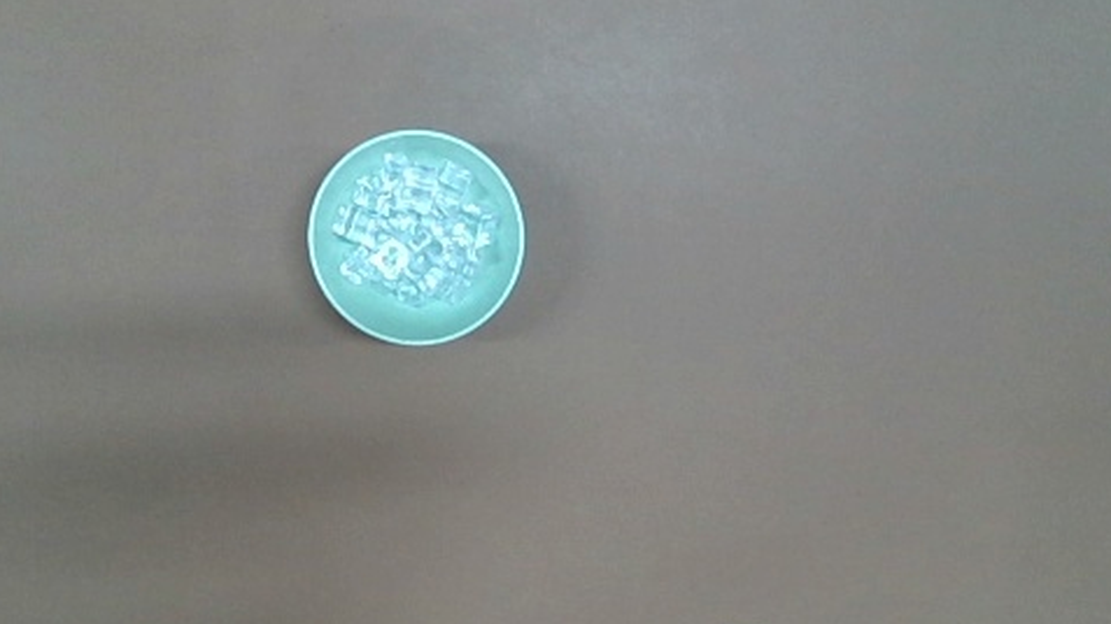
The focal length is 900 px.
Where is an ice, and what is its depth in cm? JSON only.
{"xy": [415, 227], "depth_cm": 58.6}
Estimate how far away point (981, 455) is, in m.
0.665
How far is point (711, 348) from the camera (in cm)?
63.8
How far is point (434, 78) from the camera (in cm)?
59.6
